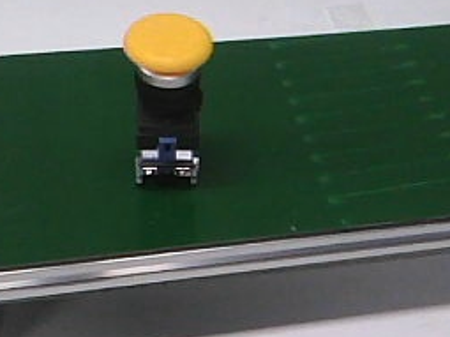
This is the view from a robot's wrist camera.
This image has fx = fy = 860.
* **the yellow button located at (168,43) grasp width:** 4 cm
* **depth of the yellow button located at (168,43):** 37 cm
